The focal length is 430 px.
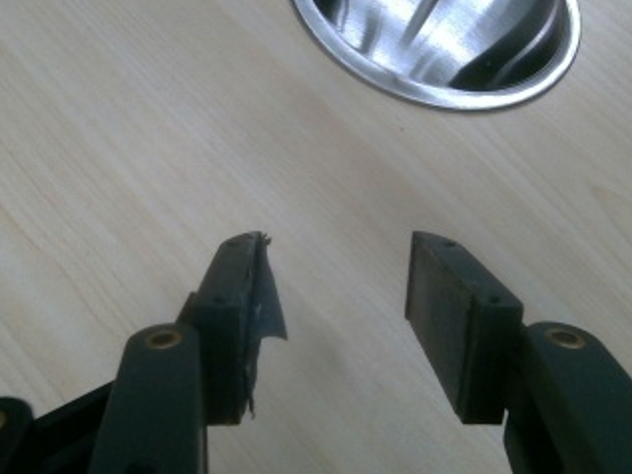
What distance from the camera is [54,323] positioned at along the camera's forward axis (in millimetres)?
136

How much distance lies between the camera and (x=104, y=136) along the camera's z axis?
0.16 metres

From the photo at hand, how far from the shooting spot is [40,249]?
14.3 cm

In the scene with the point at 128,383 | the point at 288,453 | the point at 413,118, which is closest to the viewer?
the point at 128,383

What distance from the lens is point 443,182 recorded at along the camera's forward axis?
0.18m

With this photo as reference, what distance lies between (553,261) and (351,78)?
0.11 m

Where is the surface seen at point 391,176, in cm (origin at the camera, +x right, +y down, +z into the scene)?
(3.0, -2.4, 17.5)

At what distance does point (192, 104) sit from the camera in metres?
0.17

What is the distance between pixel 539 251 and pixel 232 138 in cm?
12.9

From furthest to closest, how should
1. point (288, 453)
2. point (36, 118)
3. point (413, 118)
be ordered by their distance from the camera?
1. point (413, 118)
2. point (36, 118)
3. point (288, 453)

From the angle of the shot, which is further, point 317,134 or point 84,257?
point 317,134

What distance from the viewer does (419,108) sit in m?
0.19

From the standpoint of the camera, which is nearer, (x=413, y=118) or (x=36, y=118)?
(x=36, y=118)

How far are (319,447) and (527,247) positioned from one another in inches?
4.29

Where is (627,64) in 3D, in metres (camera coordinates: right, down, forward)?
(0.151, -0.084, 0.216)

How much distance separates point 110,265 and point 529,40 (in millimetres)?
205

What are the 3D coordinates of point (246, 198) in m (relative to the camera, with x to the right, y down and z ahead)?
(-0.026, -0.015, 0.162)

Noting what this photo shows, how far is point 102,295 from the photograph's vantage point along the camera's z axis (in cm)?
14.1

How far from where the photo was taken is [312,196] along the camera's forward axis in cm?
16.6

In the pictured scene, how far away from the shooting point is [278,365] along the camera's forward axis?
0.14 m

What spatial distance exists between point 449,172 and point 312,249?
6.7 centimetres
